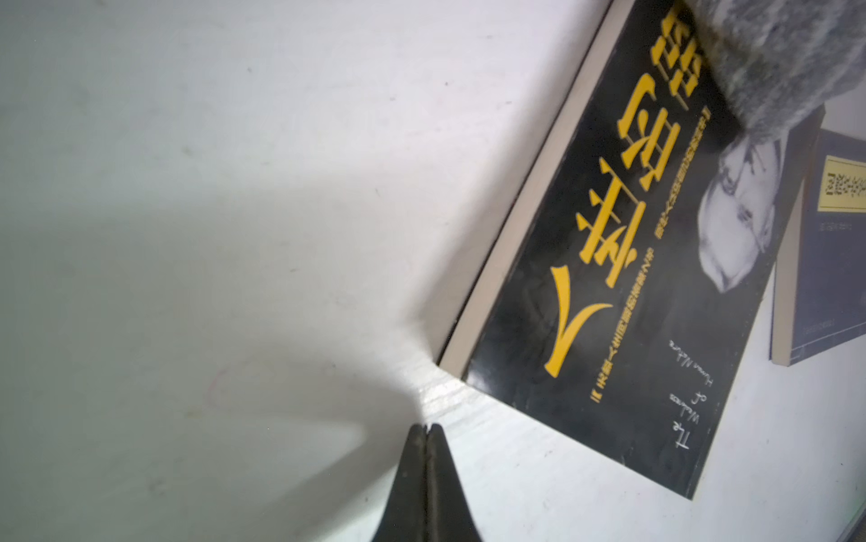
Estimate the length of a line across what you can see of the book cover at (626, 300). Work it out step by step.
Actual size ≈ 14.8 cm
Opposite edges: (562, 433), (724, 100)
Size in pixels = √((724 − 562)² + (433 − 100)²) = 370 px
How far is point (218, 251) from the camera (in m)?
0.074
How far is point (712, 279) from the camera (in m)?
0.136
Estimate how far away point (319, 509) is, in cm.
8.9
